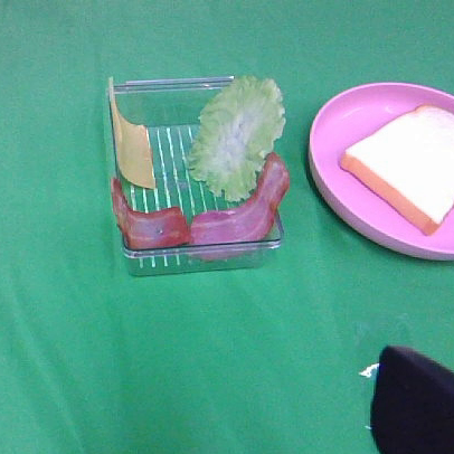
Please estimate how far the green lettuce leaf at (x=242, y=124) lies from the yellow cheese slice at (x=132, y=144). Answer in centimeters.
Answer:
10.7
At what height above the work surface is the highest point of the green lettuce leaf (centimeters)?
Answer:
7.7
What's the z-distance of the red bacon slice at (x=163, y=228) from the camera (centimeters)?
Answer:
49.9
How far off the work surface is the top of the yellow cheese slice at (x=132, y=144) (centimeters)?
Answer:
2.1
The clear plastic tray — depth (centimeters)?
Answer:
56.6
